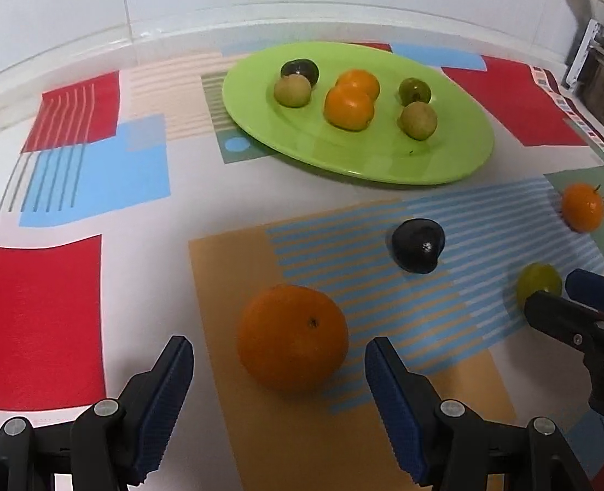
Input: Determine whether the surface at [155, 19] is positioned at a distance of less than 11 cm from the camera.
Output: Nope.
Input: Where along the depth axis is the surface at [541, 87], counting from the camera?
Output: ~38.6 cm.
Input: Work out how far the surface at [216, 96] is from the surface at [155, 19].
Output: ~11.8 cm.
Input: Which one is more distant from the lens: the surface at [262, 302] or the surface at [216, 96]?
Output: The surface at [216, 96].
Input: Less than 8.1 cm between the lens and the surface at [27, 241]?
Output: Nope.
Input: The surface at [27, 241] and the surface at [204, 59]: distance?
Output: ~22.9 cm.
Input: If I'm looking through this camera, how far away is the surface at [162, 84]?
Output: ~26.1 cm.
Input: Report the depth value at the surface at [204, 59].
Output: ~27.8 cm.
